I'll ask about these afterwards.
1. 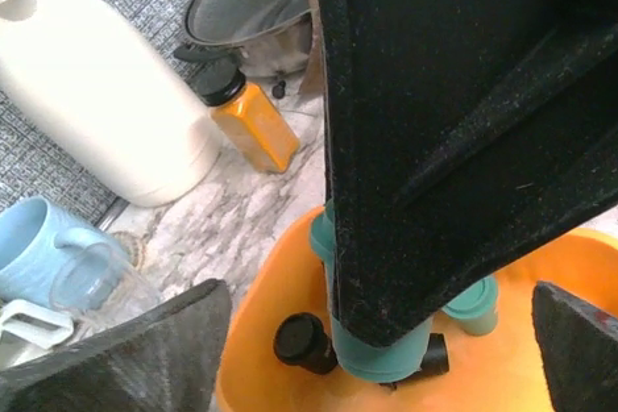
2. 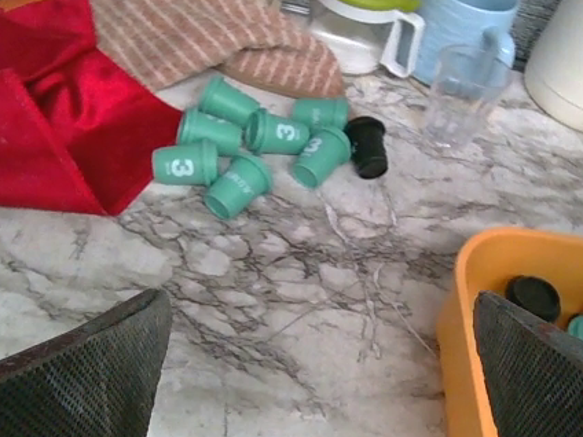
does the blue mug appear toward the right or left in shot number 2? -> Right
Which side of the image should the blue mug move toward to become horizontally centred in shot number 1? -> Right
